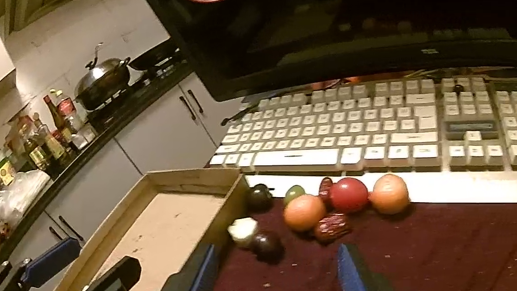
[request] Is the orange fruit located at (305, 212) too wide to be grasped by fingers that can open only to 20 mm?
A. Yes
B. No
[reply] A.
[request] The dark fruit located at (267, 246) stays put; if you carried the white keyboard located at (393, 134) there, would you move it right or left across the image?
A. left
B. right
[reply] A.
[request] Taking the white keyboard located at (393, 134) as the fixed target, in which direction, right or left, must the orange fruit located at (305, 212) travel within the frame?
A. left
B. right
[reply] B.
[request] The spot occupied by the white keyboard located at (393, 134) is where the date located at (333, 227) needs to end up; what move in the camera's left/right, up/down and forward/back directions gets it there?
A. 69 mm to the right / 83 mm down / 33 mm forward
B. 69 mm to the left / 83 mm down / 33 mm forward
C. 69 mm to the left / 83 mm up / 33 mm forward
D. 69 mm to the right / 83 mm up / 33 mm forward
[reply] D.
